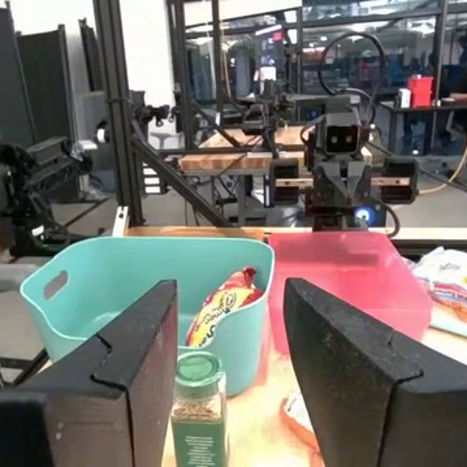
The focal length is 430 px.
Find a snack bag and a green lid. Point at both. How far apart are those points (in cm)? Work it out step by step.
Snack bag: at (237, 293), depth ≈ 46.6 cm
Green lid: at (199, 373), depth ≈ 33.0 cm
Offset in the image plane ≈ 6.0 cm
Depth offset = 46.6 - 33.0 = 13.6 cm
Distance = sqrt(offset in the image plane^2 + depth offset^2) = sqrt(6.0^2 + 13.6^2) = 14.9 cm
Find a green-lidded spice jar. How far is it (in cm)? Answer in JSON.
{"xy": [199, 414], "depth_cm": 32.4}
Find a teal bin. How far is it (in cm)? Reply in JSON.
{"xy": [104, 271], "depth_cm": 60.2}
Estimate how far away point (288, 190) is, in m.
0.580
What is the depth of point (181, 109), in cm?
225.5
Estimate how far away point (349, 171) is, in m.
0.533
